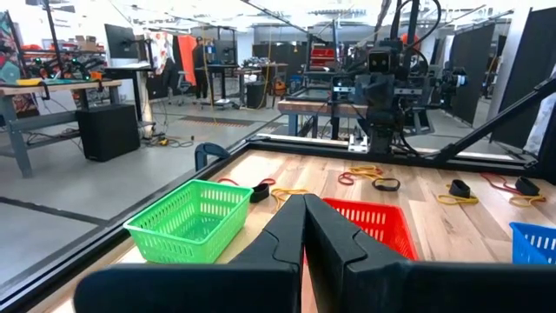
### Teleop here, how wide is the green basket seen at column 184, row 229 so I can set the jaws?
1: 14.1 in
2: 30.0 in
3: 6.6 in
3

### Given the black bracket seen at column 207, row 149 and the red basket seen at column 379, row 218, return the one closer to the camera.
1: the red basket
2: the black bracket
1

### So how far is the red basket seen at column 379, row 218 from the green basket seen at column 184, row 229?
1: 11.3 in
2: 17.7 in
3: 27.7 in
1

